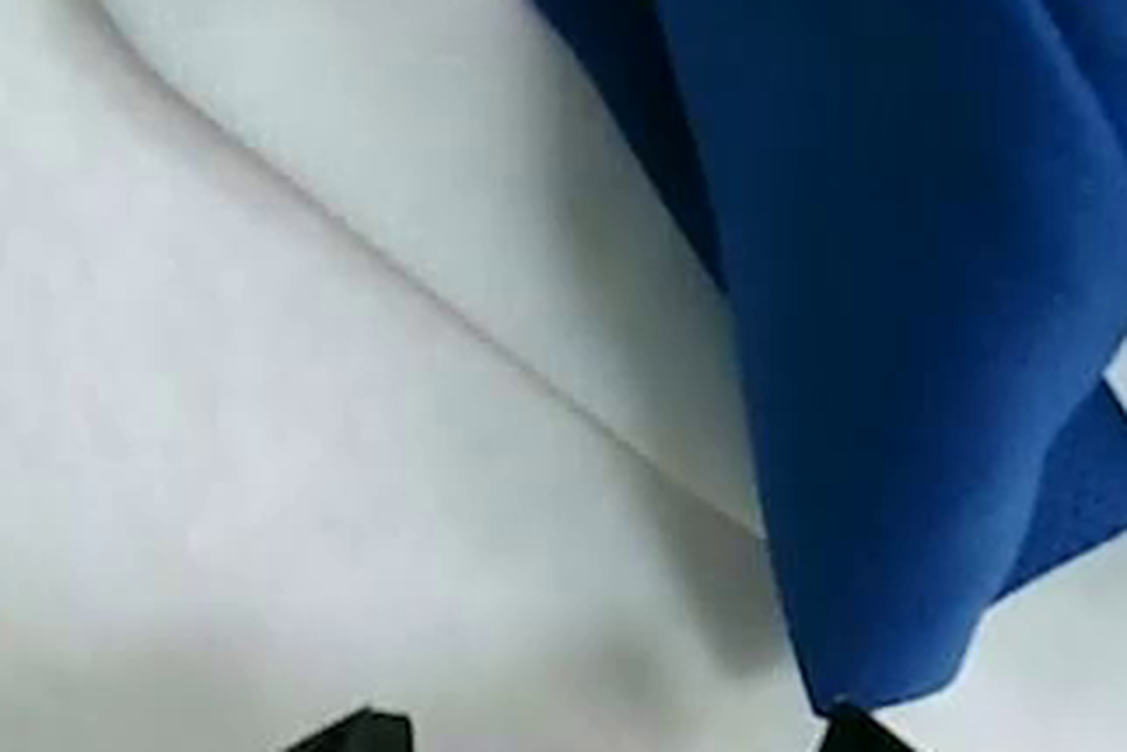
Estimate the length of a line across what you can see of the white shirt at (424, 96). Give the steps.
Actual size ≈ 2.8 cm
Edges: (299, 180), (541, 19)
Size in pixels = √((541 − 299)² + (180 − 19)²) = 291 px
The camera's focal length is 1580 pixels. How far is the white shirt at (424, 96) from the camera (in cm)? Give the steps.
Distance = focal length × actual size ÷ size in pixels = 1580 × 2.8 ÷ 291 = 15.2 cm
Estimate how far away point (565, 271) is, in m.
0.148
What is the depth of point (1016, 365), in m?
0.123
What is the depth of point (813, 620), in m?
0.138
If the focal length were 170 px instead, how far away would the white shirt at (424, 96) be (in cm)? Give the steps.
Distance = focal length × actual size ÷ size in pixels = 170 × 2.8 ÷ 291 = 1.6 cm
